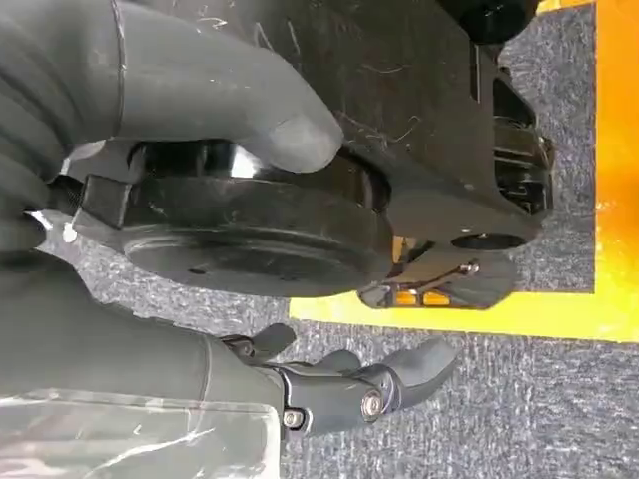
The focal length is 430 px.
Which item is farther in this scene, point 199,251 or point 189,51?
point 199,251

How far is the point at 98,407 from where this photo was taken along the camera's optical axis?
7.2cm

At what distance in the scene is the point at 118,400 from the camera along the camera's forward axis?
0.074m

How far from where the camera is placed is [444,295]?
515 mm

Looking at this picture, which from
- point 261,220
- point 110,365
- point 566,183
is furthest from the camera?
point 566,183

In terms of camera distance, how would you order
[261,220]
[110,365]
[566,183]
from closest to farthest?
[110,365] → [261,220] → [566,183]

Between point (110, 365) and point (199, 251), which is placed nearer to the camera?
point (110, 365)

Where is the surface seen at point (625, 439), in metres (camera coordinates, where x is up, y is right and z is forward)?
(-0.201, 0.307, 0.413)

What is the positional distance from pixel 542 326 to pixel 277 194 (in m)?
0.440

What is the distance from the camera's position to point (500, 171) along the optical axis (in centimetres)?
22.2

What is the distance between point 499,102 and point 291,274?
0.150m

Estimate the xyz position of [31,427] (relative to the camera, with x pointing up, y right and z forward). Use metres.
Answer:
(-0.029, -0.044, 0.067)

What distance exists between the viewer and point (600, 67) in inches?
19.61

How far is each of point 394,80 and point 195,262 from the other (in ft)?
0.329

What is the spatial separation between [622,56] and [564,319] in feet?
1.043

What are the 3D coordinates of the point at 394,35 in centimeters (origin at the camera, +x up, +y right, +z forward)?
(8.0, 3.0, 16.7)

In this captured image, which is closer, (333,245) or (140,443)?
(140,443)

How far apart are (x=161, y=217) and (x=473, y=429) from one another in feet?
1.552

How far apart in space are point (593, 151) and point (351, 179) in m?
0.453

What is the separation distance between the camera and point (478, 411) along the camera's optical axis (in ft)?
1.600

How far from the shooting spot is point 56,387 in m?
0.069

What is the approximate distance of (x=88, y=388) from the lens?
72mm

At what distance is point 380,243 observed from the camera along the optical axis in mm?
157
